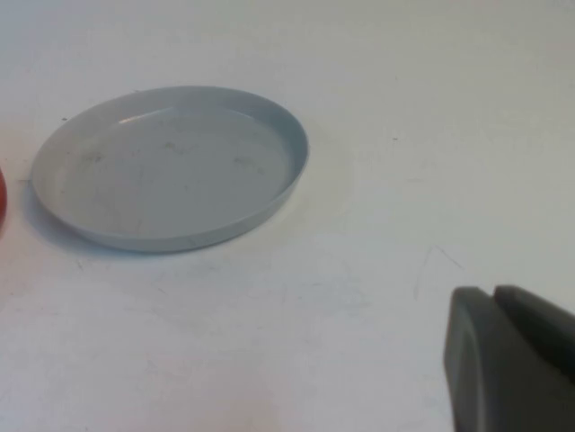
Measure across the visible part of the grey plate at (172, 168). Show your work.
Actual size ≈ 18.7 cm
Opposite edges: (33, 187), (307, 151)
Size in pixels = √((307 − 33)² + (187 − 151)²) = 276 px
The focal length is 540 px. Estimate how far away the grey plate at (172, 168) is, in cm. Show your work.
Depth = focal length × actual size ÷ size in pixels = 540 × 18.7 ÷ 276 = 36.6 cm
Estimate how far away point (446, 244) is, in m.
0.34
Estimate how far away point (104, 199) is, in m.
0.37
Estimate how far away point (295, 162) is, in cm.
39.6
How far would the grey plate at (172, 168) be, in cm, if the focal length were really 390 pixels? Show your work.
Depth = focal length × actual size ÷ size in pixels = 390 × 18.7 ÷ 276 = 26.4 cm
